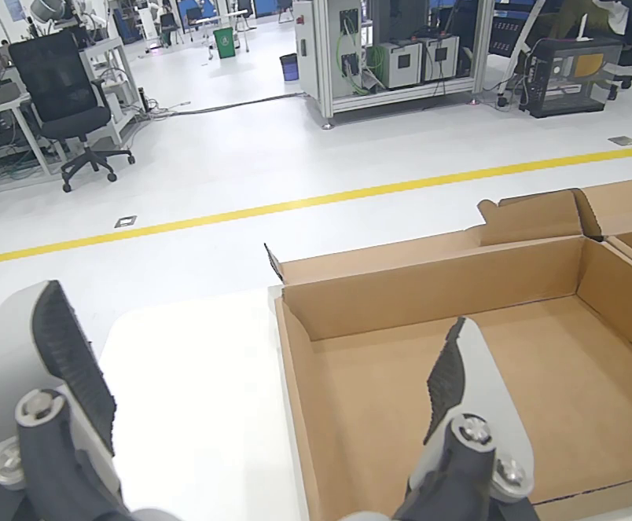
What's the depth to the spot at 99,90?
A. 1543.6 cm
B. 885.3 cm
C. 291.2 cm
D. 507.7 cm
C.
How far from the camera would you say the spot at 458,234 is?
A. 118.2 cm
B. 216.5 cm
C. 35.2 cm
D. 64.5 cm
D.
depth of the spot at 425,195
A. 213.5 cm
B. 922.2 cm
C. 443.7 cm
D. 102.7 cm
A.
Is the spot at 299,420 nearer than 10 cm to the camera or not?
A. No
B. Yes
A.
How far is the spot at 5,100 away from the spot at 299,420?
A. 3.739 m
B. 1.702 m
A.
